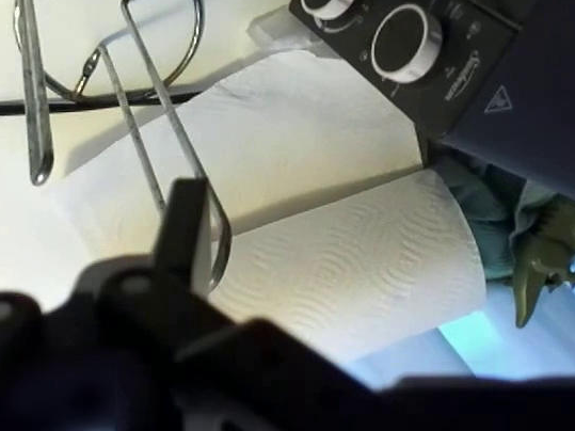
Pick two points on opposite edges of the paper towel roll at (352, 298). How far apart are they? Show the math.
True span ~ 11.4 cm
Edges: (320, 208), (371, 351)
Span in the image = sqrt((371 - 320)**2 + (351 - 208)**2) = 152 px
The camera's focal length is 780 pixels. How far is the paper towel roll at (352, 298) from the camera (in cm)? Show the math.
Depth = focal length * true span / span in the image = 780 * 11.4 / 152 = 58.5 cm
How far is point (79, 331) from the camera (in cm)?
11.3
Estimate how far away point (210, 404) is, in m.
0.092
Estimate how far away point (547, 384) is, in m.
0.098
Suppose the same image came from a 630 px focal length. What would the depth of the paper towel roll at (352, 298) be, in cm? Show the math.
Depth = focal length * true span / span in the image = 630 * 11.4 / 152 = 47.2 cm
